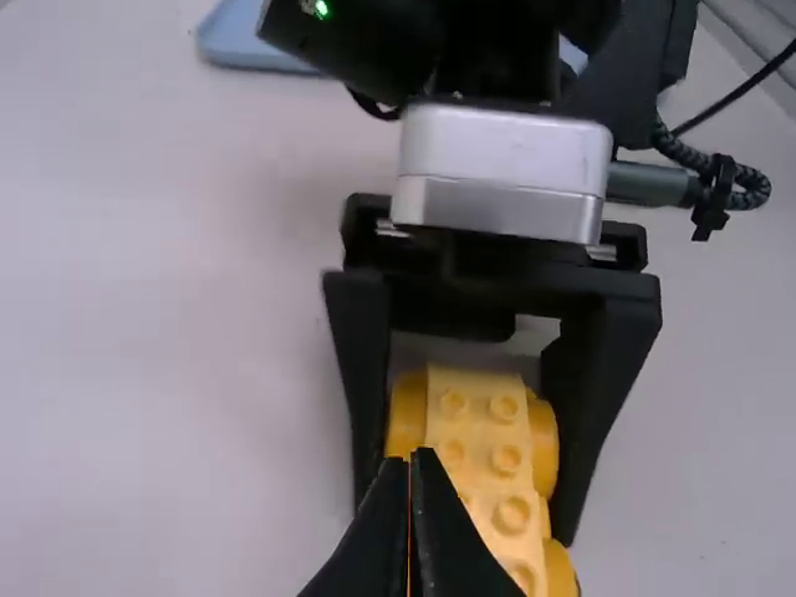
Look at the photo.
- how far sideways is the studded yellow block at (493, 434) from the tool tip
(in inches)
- 1.0 inches to the right to line up with the studded yellow block at (493, 434).
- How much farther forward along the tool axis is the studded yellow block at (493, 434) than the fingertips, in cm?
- That'd be 4.5 centimetres.
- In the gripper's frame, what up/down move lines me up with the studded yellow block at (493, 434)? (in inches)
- The TCP, moving up or down in gripper coordinates to center on the studded yellow block at (493, 434), needs to go 1.1 inches down.
